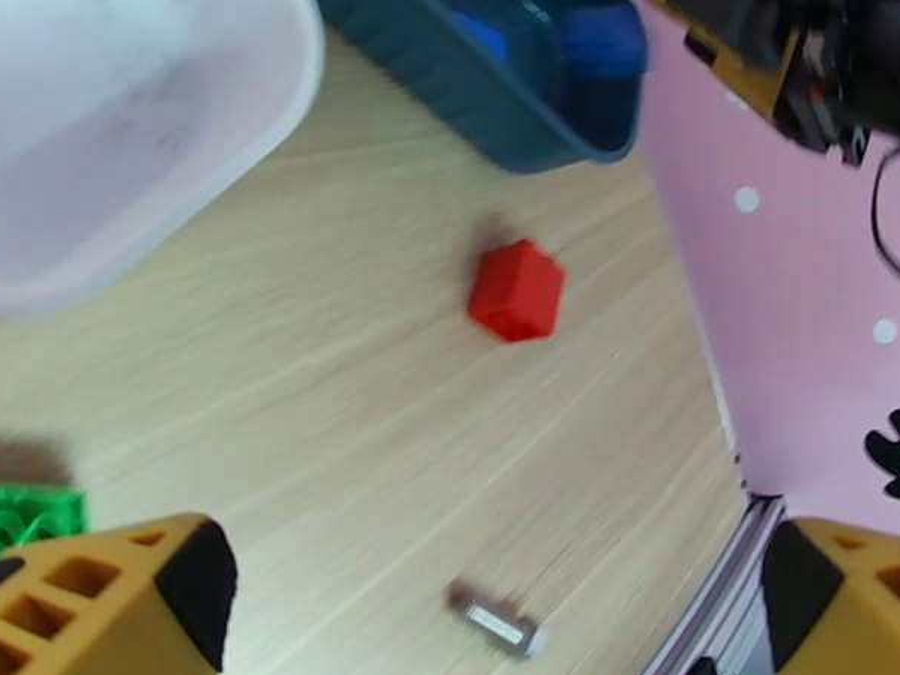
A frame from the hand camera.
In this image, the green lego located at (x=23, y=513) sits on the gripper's left.
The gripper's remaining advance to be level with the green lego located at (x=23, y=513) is 2.7cm.
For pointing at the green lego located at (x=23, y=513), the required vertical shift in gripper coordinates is down.
